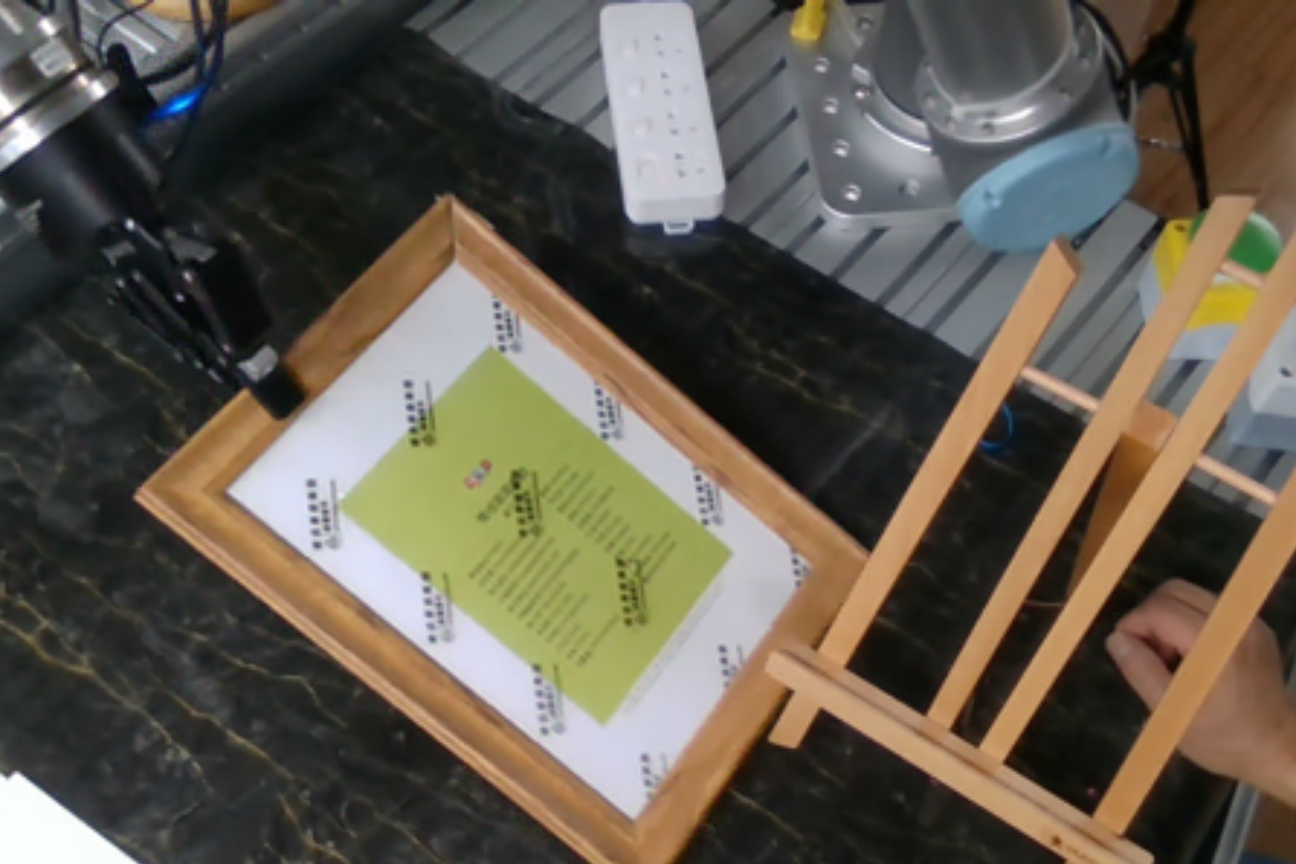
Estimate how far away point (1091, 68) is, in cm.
81.2
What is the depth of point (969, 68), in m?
0.78
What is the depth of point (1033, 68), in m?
0.78
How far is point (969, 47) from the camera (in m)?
0.76
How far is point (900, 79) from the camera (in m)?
0.98
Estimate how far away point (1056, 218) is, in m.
0.89
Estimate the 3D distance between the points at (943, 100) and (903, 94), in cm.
17.9
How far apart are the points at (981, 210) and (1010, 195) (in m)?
0.02
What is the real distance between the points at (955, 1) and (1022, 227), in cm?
19.4
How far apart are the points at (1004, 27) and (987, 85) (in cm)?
4.4
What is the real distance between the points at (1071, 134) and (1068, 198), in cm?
5.2
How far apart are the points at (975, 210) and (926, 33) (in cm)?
13.8
